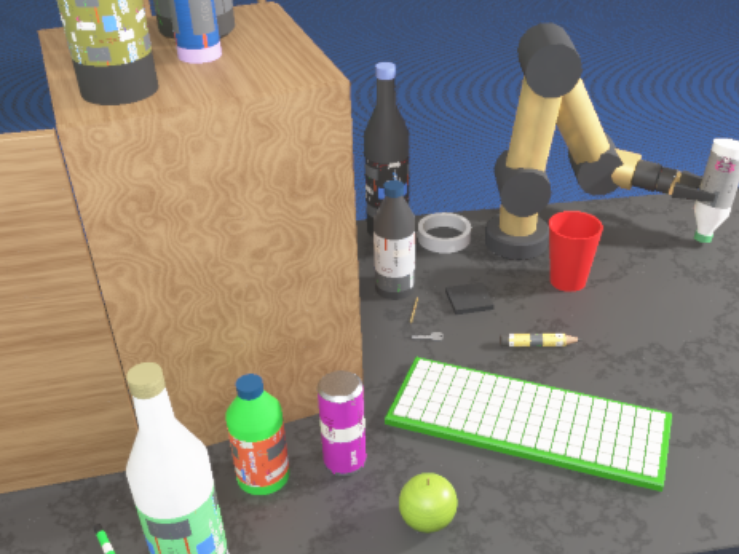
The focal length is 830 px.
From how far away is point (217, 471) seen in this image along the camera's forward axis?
1.04 meters

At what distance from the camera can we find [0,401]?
3.091ft

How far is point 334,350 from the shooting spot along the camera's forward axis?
3.487 ft

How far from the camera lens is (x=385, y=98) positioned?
4.346 ft

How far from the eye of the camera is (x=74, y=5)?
30.72 inches

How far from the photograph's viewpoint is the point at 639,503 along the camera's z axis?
97.1 cm

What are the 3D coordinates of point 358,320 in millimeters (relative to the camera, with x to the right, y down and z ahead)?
(-13, 55, 1049)

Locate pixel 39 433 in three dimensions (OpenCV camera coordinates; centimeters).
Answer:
(-37.9, 18.1, 97.9)

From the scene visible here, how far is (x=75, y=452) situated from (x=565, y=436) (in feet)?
1.97

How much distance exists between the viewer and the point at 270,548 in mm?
942

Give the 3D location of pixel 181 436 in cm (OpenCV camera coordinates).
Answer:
(-17.4, 14.8, 77.9)

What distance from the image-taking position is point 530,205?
133.9cm

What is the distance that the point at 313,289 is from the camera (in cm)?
99.8
